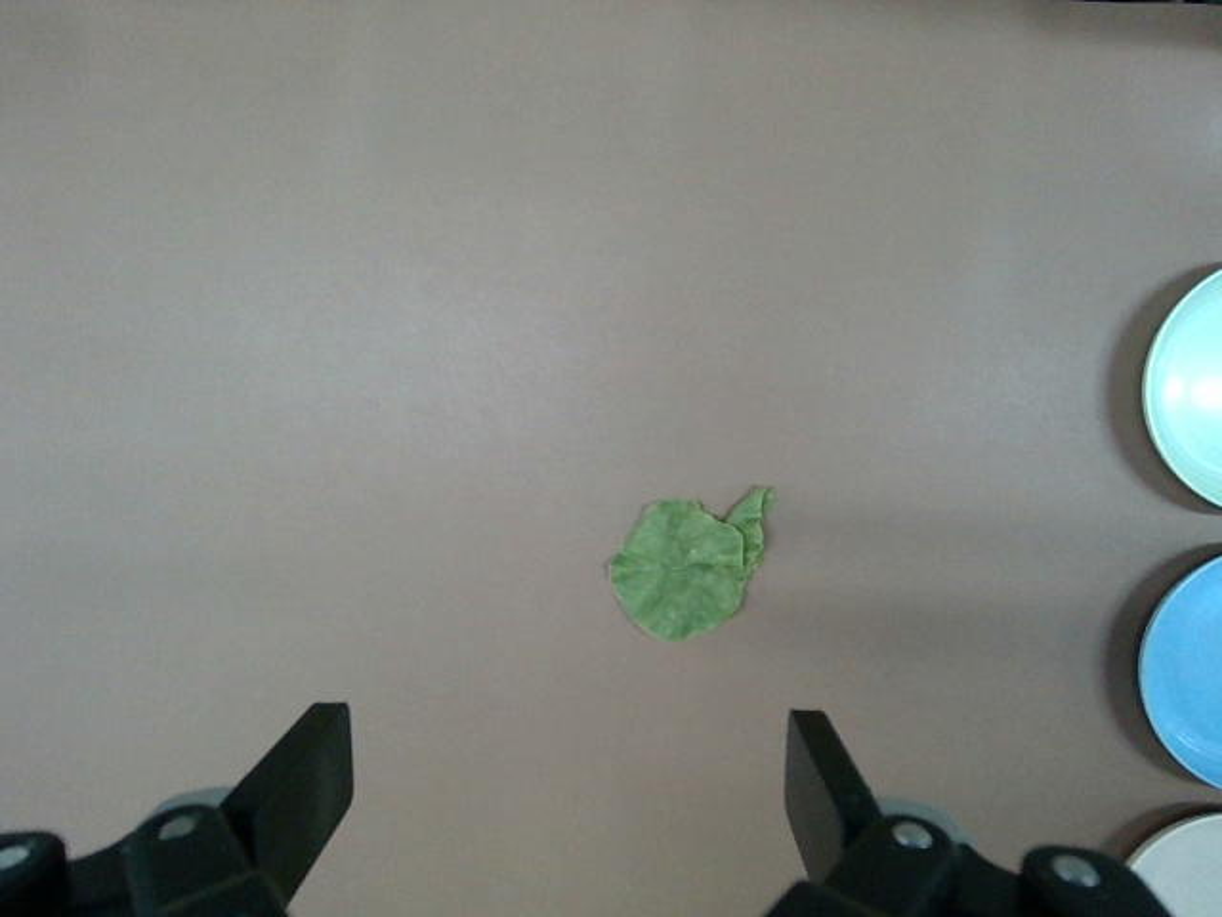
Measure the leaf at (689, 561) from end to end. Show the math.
Physical span ≈ 10.5 cm
Endpoints: (645, 629), (717, 520)
Span in pixels = √((717 − 645)² + (629 − 520)²) = 131 px
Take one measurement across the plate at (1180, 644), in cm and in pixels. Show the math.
Physical span ≈ 14.3 cm
Endpoints: (1179, 581), (1179, 763)
Span in pixels = 763 − 581 = 182 px
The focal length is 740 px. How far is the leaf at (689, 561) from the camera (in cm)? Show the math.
Depth = focal length × physical span / span in pixels = 740 × 10.5 / 131 = 59.3 cm
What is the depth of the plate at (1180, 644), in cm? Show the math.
Depth = focal length × physical span / span in pixels = 740 × 14.3 / 182 = 58.1 cm
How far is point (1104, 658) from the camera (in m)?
0.589
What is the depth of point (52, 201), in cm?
60.3
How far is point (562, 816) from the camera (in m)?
0.613
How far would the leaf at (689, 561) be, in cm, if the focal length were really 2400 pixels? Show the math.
Depth = focal length × physical span / span in pixels = 2400 × 10.5 / 131 = 192.4 cm
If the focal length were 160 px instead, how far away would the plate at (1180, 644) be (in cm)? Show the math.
Depth = focal length × physical span / span in pixels = 160 × 14.3 / 182 = 12.6 cm
